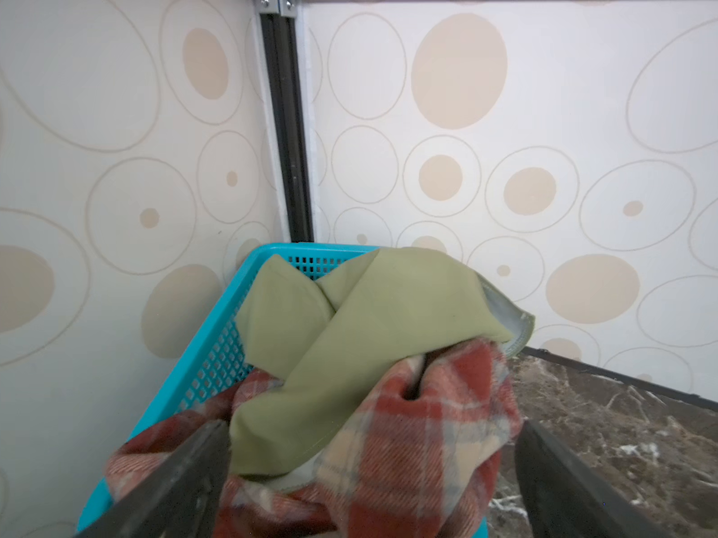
How far off is the surface at (108,77) from whoever took this picture?
A. 24.7 cm B. 12.2 cm
A.
How far is it from the red-and-cream plaid skirt at pixel (432,428) over to the surface at (413,455) in cm?
1.6 cm
the depth at the red-and-cream plaid skirt at pixel (432,428)?
A. 16.1 cm B. 62.1 cm C. 8.2 cm D. 31.6 cm
A.
Taking depth into account, what's the distance between the surface at (693,510) and the surface at (95,114)?
A. 63.4 cm B. 38.8 cm
A.
What's the range from the camera to the surface at (95,114)?
A. 107.9 cm B. 226.6 cm C. 51.3 cm D. 24.4 cm
D.
Between the surface at (693,510) and the surface at (413,455), which is nearer the lens?
A. the surface at (413,455) B. the surface at (693,510)
A.
Farther one, the surface at (628,188) or the surface at (38,133)?
A. the surface at (628,188) B. the surface at (38,133)
A.
